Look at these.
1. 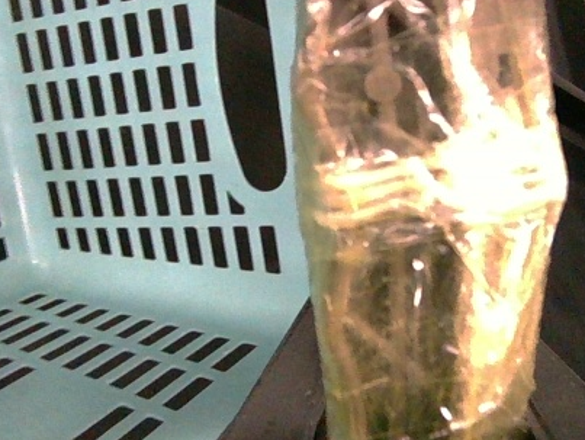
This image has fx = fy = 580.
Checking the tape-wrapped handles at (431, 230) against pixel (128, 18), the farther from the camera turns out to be pixel (128, 18).
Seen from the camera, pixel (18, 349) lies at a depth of 30.2 cm.
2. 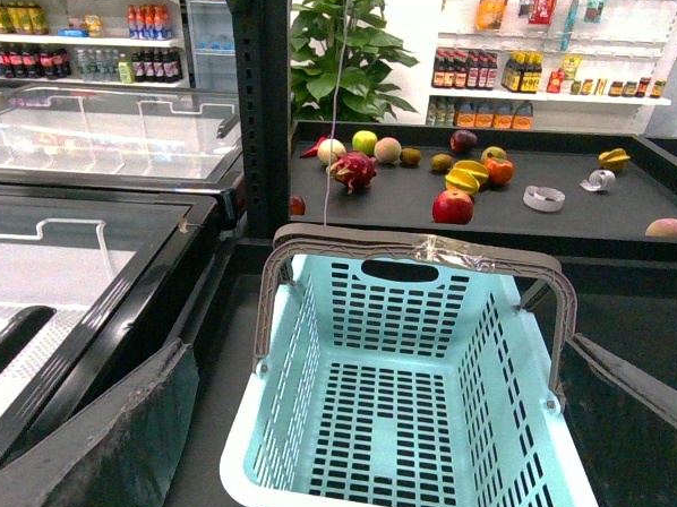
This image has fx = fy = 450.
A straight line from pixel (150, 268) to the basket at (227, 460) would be 37.6 cm long.
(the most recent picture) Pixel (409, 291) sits 65.8 cm from the camera.
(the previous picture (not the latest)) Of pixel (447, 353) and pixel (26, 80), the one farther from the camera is pixel (26, 80).
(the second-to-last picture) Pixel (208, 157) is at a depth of 29.8 cm.
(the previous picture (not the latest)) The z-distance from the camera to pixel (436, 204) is 6.6 cm.
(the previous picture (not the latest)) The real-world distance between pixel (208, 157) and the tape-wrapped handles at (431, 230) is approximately 24.1 cm.
